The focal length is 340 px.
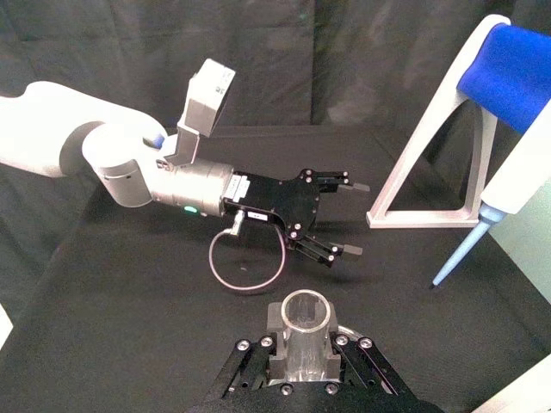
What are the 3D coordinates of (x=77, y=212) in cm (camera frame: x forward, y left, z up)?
(86.3, 50.6, -1.3)

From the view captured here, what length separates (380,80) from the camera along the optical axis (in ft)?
2.367

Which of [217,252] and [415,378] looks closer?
[415,378]

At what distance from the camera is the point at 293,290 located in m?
0.404

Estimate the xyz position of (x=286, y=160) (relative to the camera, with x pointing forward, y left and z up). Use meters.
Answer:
(0.647, -0.022, 0.089)

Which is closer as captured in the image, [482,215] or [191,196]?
[482,215]

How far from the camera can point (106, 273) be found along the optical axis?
16.38 inches

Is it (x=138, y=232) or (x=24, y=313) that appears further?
(x=138, y=232)

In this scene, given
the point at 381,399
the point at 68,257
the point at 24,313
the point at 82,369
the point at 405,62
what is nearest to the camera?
the point at 381,399

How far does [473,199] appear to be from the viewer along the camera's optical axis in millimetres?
471

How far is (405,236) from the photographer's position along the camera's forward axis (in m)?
0.482

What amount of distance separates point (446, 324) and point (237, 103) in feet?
1.886

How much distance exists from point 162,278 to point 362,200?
1.059 ft

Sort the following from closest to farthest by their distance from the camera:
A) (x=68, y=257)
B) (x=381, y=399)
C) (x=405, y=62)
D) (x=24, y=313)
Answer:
(x=381, y=399) → (x=24, y=313) → (x=68, y=257) → (x=405, y=62)

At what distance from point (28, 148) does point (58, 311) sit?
0.589 ft

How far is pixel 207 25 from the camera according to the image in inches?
25.01

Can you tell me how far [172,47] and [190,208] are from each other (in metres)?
0.446

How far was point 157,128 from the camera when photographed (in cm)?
39.1

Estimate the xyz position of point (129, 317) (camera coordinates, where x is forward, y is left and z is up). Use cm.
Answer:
(36.8, 15.8, -12.1)

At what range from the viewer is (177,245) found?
0.456 m

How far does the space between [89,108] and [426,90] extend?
2.159 feet

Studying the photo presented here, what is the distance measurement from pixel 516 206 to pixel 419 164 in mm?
399

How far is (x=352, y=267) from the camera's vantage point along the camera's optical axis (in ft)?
1.429
